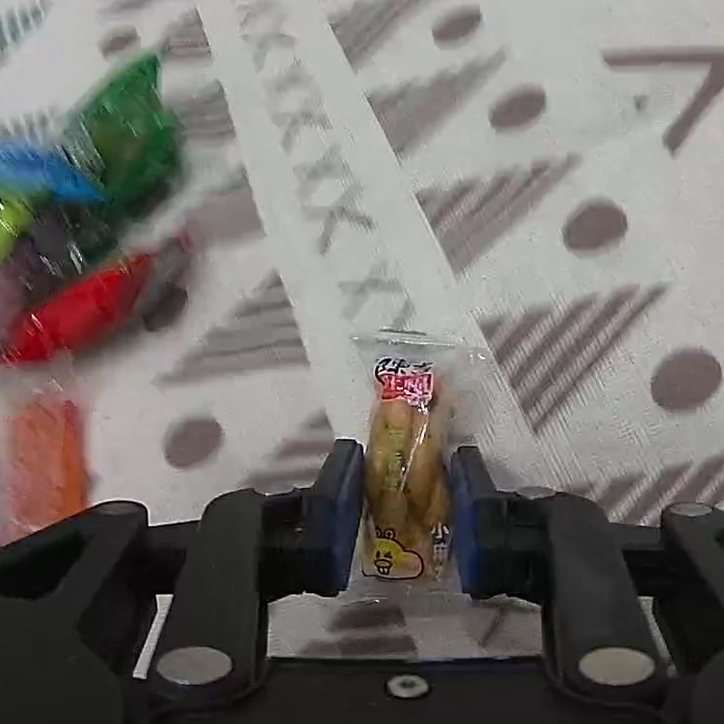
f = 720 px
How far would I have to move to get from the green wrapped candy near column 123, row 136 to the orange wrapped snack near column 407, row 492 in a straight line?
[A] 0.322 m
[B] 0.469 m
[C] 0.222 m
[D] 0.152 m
D
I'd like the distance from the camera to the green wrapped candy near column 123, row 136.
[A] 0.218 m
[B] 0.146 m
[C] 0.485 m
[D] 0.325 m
A
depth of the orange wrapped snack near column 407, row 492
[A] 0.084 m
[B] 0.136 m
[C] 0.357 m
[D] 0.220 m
B
